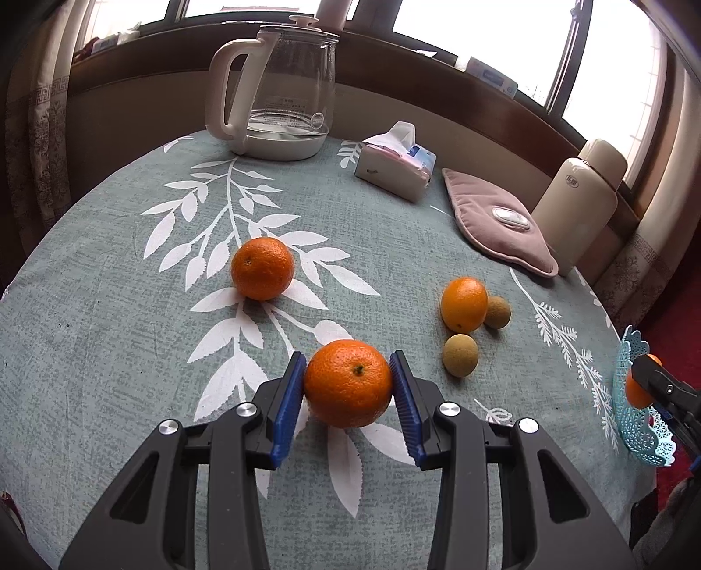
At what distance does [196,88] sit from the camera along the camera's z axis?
38.1cm

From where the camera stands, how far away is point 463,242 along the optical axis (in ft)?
0.94

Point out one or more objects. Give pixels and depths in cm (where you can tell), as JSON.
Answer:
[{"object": "tissue pack", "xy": [394, 160], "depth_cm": 30.3}, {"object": "cream thermos", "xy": [578, 197]}, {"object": "tangerine", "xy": [348, 390], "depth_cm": 9.8}, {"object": "glass kettle", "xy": [281, 92]}, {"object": "basket", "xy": [631, 351]}]

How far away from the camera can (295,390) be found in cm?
9.8

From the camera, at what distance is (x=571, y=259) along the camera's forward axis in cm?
33.5

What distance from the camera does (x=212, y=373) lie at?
0.12 metres

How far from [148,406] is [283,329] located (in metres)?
0.09

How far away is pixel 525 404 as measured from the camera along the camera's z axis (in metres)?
0.16

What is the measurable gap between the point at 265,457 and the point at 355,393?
4.5cm

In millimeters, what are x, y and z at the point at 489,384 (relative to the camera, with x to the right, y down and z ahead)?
(102, 69, 167)

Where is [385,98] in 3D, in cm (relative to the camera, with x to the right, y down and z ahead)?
(7.4, -37.3, 42.8)

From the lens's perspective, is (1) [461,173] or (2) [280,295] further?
(1) [461,173]

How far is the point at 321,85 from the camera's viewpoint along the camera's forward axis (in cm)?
28.5

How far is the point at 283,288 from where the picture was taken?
6.28 inches

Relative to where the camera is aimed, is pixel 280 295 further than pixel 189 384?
Yes

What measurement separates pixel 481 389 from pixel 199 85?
0.68 metres

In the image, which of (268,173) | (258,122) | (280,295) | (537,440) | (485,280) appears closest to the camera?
(537,440)

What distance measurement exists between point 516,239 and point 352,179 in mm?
222
